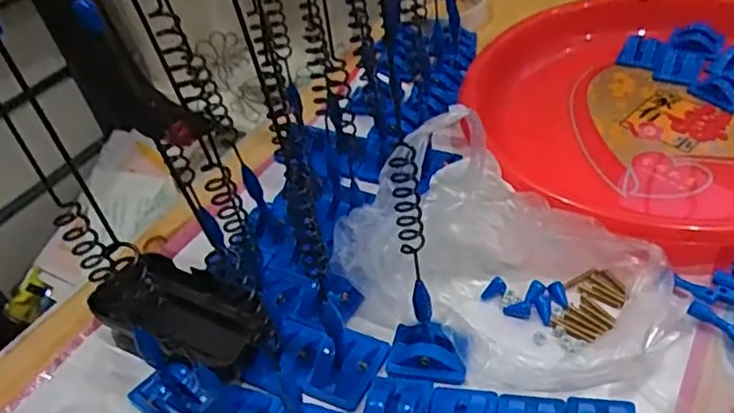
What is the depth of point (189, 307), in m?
0.358
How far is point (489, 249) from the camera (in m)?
0.322
